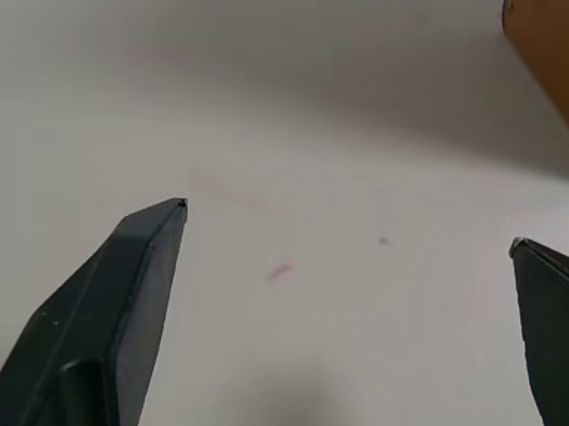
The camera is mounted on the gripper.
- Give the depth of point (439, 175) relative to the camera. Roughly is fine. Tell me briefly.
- Roughly 0.22 metres from the viewpoint.
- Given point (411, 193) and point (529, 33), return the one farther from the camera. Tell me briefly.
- I think point (529, 33).
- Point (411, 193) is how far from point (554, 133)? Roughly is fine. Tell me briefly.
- The distance is about 0.08 metres.
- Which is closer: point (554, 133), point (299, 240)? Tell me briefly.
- The nearer one is point (299, 240).
